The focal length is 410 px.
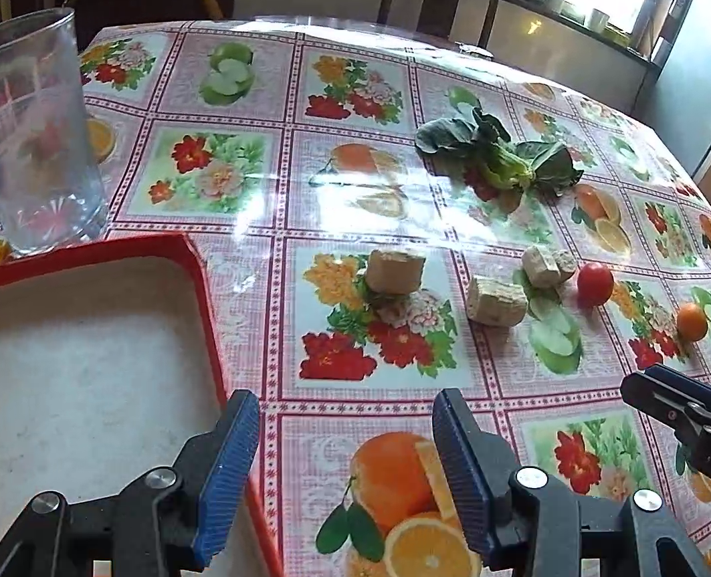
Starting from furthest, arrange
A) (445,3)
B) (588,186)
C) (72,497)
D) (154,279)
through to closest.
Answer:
(445,3)
(588,186)
(154,279)
(72,497)

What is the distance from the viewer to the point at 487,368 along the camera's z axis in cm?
23.1

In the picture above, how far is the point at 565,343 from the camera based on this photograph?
255mm

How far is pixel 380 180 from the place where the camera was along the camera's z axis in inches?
12.61

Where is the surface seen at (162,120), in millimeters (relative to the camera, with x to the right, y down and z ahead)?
(-164, -144, 305)

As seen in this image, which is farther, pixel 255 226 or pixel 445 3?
pixel 445 3

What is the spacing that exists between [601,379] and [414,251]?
158mm

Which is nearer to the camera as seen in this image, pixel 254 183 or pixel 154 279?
pixel 154 279

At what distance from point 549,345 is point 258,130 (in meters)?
0.280

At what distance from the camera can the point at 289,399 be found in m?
0.197

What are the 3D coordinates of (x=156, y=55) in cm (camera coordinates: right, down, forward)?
(-19.0, -22.5, 31.7)

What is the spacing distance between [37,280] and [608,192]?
1.702 feet

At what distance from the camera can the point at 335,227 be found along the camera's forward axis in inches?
11.02

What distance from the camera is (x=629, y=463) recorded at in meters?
0.202

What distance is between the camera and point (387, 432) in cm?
19.6

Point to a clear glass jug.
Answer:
[25,134]

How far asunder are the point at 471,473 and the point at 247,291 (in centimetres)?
18.1

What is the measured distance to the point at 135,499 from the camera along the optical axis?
0.214ft
